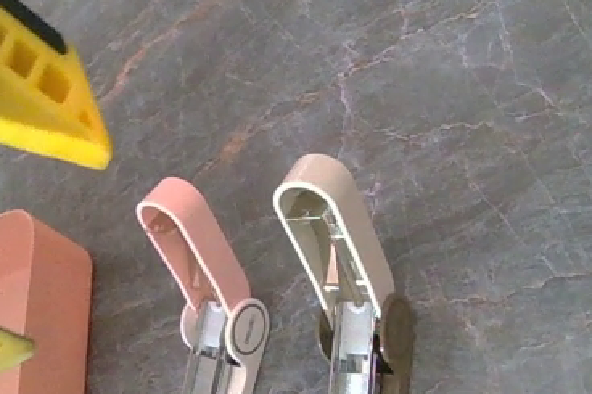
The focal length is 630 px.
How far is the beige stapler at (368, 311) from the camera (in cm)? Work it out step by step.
Real span ≈ 3.3 cm
Edge pixels: (318, 322), (410, 302)
Apparent span = sqrt((410 - 318)^2 + (322 - 302)^2) = 94 px
Distance = focal length * real span / apparent span = 630 * 3.3 / 94 = 22.1 cm
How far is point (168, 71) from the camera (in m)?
0.352
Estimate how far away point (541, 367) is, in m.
0.203
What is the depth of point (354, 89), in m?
0.276
